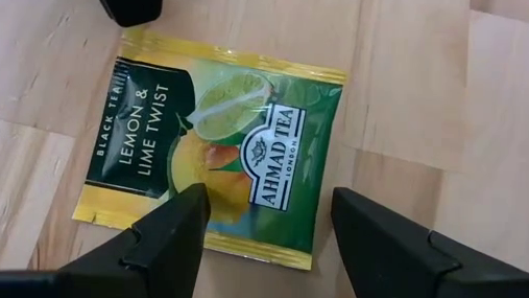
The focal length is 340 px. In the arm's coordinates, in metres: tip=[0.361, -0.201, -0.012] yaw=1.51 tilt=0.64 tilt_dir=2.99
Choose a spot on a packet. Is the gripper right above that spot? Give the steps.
Packet: pixel (218, 116)
Going straight down, the gripper lands at: (274, 204)
Offset right in the image ≈ -0.018 m
Offset up in the image ≈ 0.027 m
Image right, in the arm's axes = (cos(yaw), sin(yaw)) = (cos(1.51), sin(1.51)) = (0.061, 0.998)
Image up, in the arm's axes = (-sin(yaw), cos(yaw)) = (-0.998, 0.061)
Move = offset right · image right + offset up · image up = -0.018 · (0.061, 0.998) + 0.027 · (-0.998, 0.061) = (-0.028, -0.016) m
Target = tip + move = (0.361, -0.201) + (-0.028, -0.016) = (0.333, -0.217) m
Length of the move = √((-0.028)² + (-0.016)²) = 0.032 m
Lined up (within 0.02 m)? 0.032 ≥ 0.02, so no
